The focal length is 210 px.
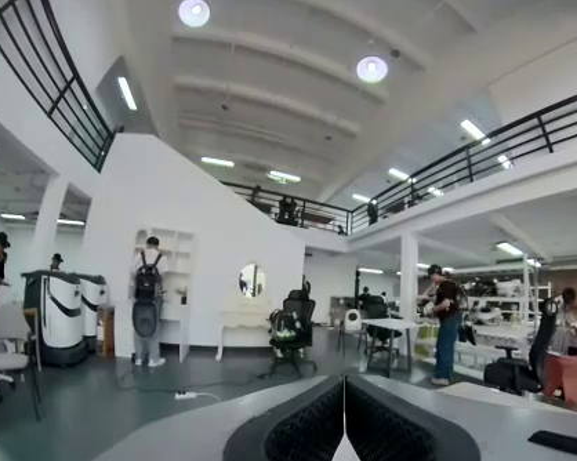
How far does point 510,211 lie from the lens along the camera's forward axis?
1824mm

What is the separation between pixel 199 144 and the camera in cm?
721.9

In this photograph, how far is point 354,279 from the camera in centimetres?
650.4

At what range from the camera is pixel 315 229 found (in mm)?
5492

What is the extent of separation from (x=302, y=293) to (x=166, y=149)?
3.380 metres

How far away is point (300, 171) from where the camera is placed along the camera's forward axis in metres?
8.040

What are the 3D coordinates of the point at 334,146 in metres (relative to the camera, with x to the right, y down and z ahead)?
(1.407, -2.766, 6.682)

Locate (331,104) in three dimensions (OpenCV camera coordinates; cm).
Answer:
(101.4, -345.1, 534.3)

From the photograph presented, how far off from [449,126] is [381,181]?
326.5cm

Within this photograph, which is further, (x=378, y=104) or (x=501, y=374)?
(x=378, y=104)

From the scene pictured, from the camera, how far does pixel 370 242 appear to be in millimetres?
4524

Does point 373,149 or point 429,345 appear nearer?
point 429,345

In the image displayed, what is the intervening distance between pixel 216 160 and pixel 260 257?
17.988ft

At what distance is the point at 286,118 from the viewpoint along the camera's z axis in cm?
589.5

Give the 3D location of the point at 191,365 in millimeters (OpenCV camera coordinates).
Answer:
(-1346, 1646, 2334)

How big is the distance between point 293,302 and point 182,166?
293.0 cm

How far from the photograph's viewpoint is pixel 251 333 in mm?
3267

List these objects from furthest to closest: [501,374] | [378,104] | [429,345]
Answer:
1. [378,104]
2. [429,345]
3. [501,374]

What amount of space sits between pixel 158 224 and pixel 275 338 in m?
2.512

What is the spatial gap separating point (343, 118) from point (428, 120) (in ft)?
8.537

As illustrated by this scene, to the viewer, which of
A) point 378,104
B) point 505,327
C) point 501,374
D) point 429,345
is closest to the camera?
point 501,374

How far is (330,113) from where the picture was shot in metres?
5.641

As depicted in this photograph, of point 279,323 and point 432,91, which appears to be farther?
point 432,91
